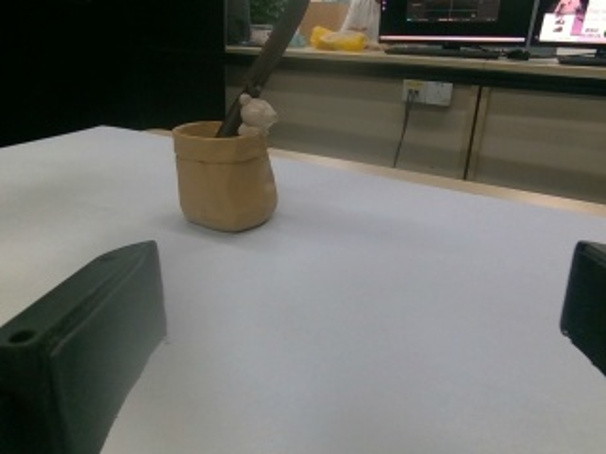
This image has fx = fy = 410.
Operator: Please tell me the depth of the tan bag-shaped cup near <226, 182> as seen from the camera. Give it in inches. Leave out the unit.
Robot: 12.7
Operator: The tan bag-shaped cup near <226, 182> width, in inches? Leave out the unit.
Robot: 3.0
